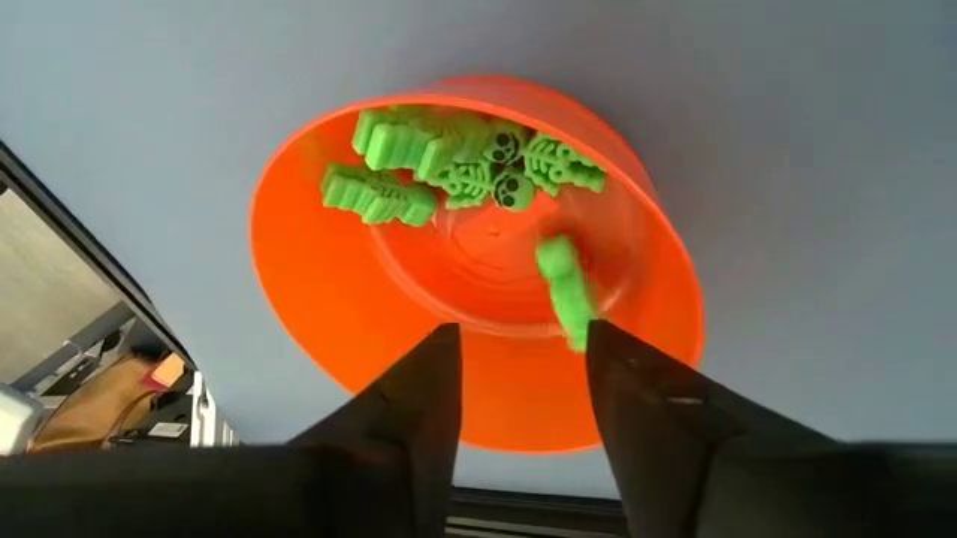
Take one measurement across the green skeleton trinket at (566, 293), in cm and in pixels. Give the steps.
Real size ≈ 1.4 cm
Endpoints: (550, 299), (590, 285)
Apparent size = √((590 - 550)² + (299 - 285)²) = 42 px
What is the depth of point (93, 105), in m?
0.18
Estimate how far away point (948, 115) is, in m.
0.11
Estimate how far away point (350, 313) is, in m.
0.17
